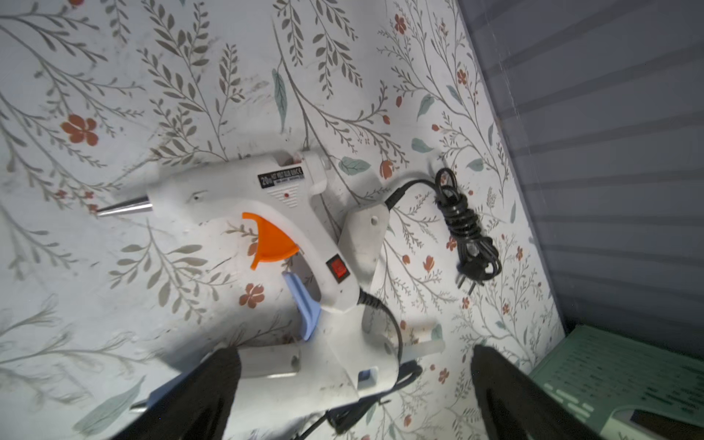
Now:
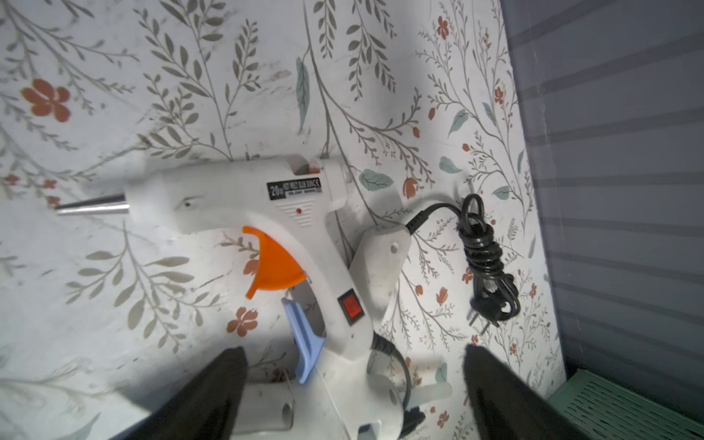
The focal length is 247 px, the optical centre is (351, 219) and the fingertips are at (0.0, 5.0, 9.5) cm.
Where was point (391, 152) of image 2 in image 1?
[365, 139]
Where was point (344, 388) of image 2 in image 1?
[342, 341]
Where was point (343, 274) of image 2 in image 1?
[330, 244]
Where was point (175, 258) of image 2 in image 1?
[190, 246]
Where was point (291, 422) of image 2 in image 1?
[298, 367]
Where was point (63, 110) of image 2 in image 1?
[93, 136]
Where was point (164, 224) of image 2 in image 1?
[179, 218]
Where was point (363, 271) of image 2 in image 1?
[349, 243]
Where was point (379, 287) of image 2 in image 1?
[364, 254]
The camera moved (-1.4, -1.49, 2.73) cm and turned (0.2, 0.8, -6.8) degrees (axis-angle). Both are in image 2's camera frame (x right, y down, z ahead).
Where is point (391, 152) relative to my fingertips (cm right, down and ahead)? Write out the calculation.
Same point in image 1: (365, 139)
Lens distortion: small
With the camera's turn undone = (365, 139) rotated by (-0.2, -0.8, 6.8) degrees = (371, 142)
Parallax in x = 371 − 391 = -20 px
Pixels from centre = 371 − 351 = 20 px
Depth = (focal length × move right − pixels from centre × move ahead) ÷ parallax = (247 × (-1.4) − 20 × 2.73) ÷ (-20) = (-345.8 − 54.6) ÷ (-20) = -400.4 ÷ (-20) = 20.0 cm
Right of the camera ≈ 3.2 cm
Down from the camera ≈ -5.1 cm
Offset = (right, down, depth) − fingertips = (3.2, -5.1, 20.0) − (0.0, 5.0, 9.5) = (3.2, -10.1, 10.5) cm
If I closed now, would that point be between the fingertips? no
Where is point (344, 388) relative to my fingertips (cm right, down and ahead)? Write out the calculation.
Same point in image 1: (342, 341)
Lens distortion: small
With the camera's turn undone = (342, 341) rotated by (-0.2, -0.8, 6.8) degrees = (324, 340)
Parallax in y = 340 − 388 = -48 px
Pixels from centre = 340 − 219 = 121 px
Depth = (focal length × move down − pixels from centre × move ahead) ÷ parallax = (247 × (-1.49) − 121 × 2.73) ÷ (-48) = (-368.03 − 330.33) ÷ (-48) = -698.36 ÷ (-48) = 14.5 cm
Right of the camera ≈ -0.4 cm
Down from the camera ≈ 9.3 cm
Offset = (right, down, depth) − fingertips = (-0.4, 9.3, 14.5) − (0.0, 5.0, 9.5) = (-0.4, 4.3, 5.0) cm
If I closed now, would that point be between the fingertips? no
